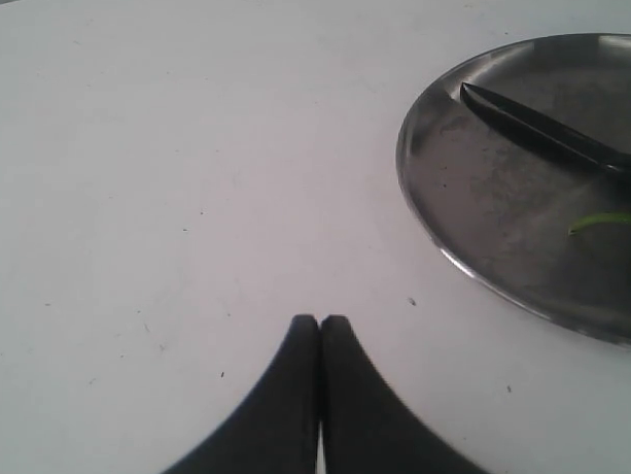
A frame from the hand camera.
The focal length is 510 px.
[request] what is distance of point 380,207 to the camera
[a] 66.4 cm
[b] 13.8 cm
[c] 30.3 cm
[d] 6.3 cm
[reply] c
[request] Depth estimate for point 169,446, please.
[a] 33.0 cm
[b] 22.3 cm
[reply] b
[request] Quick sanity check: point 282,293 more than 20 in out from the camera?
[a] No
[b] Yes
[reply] a
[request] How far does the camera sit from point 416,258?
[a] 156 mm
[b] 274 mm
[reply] b
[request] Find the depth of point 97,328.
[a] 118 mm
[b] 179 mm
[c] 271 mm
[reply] c
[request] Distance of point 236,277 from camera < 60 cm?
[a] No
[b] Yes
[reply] b
